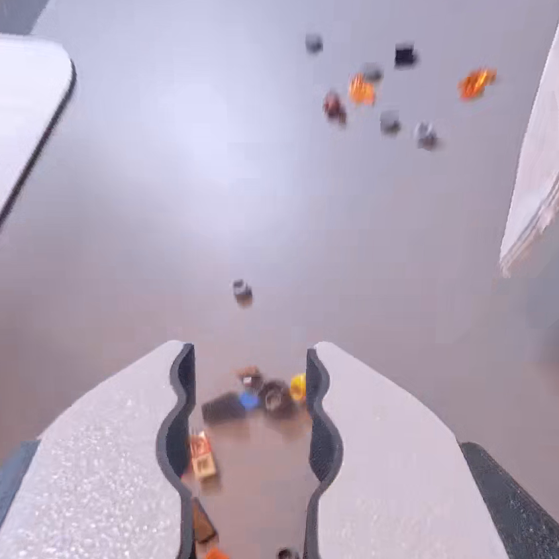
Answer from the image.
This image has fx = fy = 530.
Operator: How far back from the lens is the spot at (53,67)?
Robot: 318 millimeters
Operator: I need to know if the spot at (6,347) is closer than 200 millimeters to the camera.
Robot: no
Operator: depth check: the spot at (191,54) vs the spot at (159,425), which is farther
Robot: the spot at (191,54)
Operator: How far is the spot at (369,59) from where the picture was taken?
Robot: 277 millimeters
